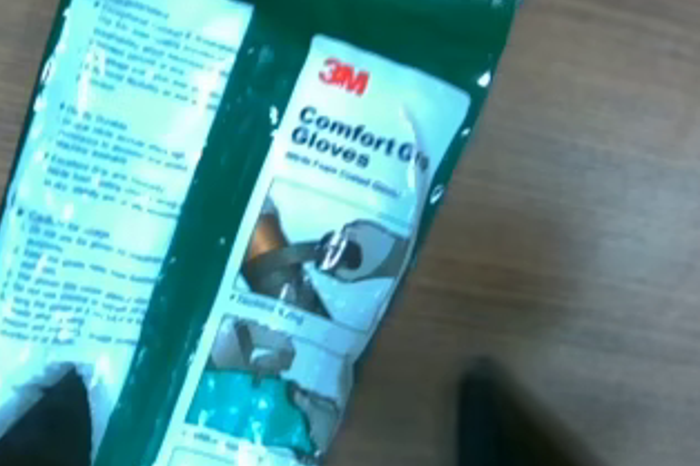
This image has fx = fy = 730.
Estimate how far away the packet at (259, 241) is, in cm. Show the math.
Physical span ≈ 12.6 cm
Edge pixels: (18, 147), (392, 293)
Apparent span = √((392 − 18)² + (293 − 147)²) = 401 px
Distance = focal length × physical span ÷ apparent span = 730 × 12.6 ÷ 401 = 22.9 cm
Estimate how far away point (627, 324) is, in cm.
27.9
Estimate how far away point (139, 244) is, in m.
0.22
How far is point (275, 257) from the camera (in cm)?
23.4
